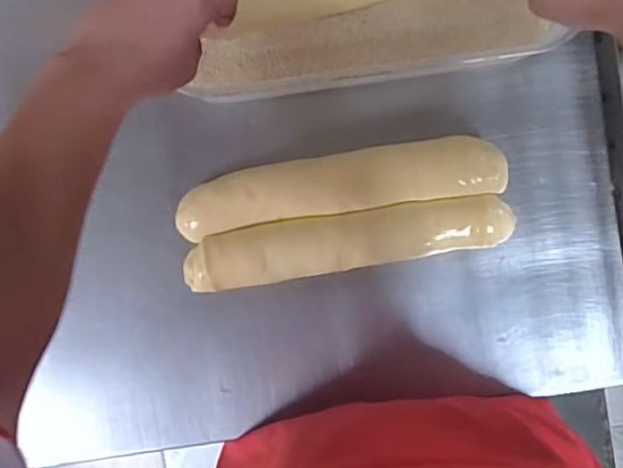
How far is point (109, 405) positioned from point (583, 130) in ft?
1.77

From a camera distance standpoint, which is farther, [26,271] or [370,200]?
[370,200]

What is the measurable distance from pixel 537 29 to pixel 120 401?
1.776 ft

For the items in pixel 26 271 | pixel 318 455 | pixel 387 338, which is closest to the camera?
pixel 26 271

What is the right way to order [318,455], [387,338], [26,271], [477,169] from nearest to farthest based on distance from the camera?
[26,271], [318,455], [477,169], [387,338]

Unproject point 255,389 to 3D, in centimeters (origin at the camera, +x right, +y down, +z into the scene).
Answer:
(-5.6, 15.6, 60.9)

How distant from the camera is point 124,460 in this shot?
5.058 feet

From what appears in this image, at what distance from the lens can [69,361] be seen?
59.7 centimetres

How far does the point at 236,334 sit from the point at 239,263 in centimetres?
9.8

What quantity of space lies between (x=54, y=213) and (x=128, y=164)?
24.2cm

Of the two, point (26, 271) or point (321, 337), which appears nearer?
point (26, 271)

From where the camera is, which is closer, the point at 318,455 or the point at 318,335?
the point at 318,455

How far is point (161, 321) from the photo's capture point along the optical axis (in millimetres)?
616

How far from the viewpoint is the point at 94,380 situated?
23.78 inches

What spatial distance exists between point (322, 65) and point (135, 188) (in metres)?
0.22

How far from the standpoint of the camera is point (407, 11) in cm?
57.0

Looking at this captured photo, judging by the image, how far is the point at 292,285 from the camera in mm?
609

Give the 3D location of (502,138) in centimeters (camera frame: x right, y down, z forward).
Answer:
(18.6, -9.3, 59.1)

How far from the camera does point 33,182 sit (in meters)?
0.35

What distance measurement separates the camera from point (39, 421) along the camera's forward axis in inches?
22.99

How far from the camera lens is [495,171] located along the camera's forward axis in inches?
21.56

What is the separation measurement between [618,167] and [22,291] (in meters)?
0.53

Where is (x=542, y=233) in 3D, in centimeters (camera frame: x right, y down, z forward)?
(22.4, 0.0, 58.9)
